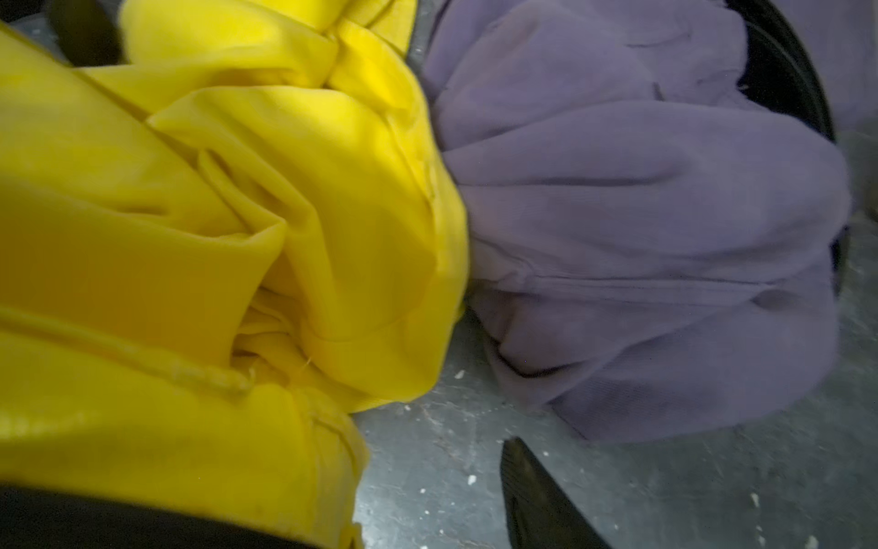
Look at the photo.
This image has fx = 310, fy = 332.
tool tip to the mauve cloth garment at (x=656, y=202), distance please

13.4 centimeters

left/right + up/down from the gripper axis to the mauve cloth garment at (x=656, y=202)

right by 10.0 centimeters, up by 5.4 centimeters

